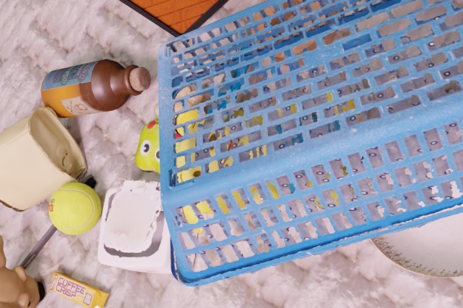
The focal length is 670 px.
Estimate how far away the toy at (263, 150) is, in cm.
67.6
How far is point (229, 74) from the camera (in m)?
0.725
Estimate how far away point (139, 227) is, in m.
0.700
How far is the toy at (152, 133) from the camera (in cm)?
78.6
